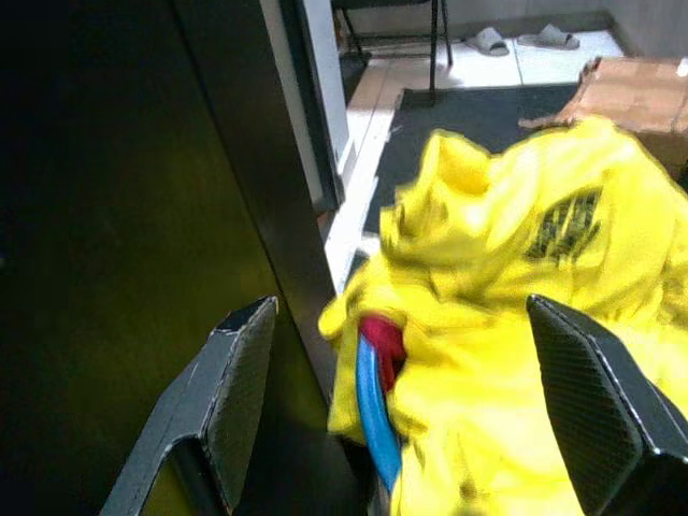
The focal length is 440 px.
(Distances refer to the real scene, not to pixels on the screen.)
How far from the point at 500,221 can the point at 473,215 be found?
21 mm

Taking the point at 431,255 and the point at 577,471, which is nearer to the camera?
the point at 577,471

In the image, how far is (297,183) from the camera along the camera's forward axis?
0.359m

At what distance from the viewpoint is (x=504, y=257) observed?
1.009ft

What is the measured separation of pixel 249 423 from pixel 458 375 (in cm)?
24.2

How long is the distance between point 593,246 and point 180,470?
330mm

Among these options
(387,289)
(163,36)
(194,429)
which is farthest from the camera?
(387,289)

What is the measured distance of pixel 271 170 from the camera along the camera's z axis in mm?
306

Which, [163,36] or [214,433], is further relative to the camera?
[163,36]

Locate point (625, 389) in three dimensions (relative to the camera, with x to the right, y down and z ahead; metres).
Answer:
(0.047, 0.022, 0.073)

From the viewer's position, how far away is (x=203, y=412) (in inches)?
2.80

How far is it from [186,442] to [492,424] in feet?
0.816

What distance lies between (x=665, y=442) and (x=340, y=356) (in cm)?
28.2

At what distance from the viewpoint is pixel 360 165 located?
1.447 metres

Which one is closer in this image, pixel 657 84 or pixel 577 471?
pixel 577 471

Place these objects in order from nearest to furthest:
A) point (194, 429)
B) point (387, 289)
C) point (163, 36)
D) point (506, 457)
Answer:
point (194, 429), point (163, 36), point (506, 457), point (387, 289)

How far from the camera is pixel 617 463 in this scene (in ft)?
0.236

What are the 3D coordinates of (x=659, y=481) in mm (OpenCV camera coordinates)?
(47, 34, 66)

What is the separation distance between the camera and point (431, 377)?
306mm

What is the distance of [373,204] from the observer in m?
1.281

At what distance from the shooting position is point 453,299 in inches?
12.43

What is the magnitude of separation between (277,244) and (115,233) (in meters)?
0.161

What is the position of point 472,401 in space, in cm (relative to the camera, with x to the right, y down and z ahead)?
(8.2, 9.3, 28.8)
